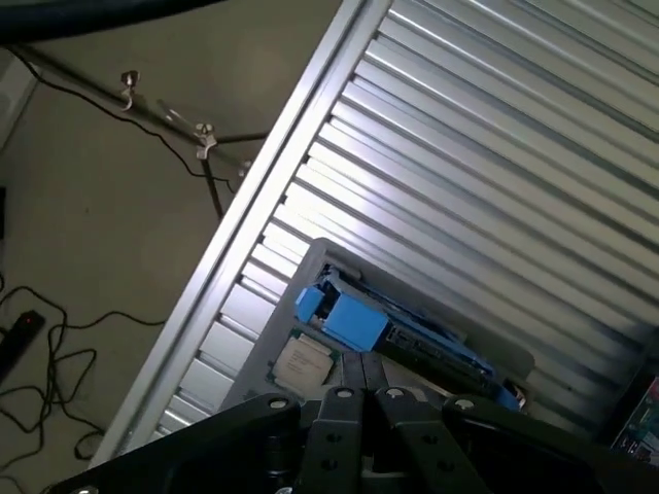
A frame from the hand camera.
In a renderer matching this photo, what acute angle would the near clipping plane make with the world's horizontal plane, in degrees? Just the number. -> 3
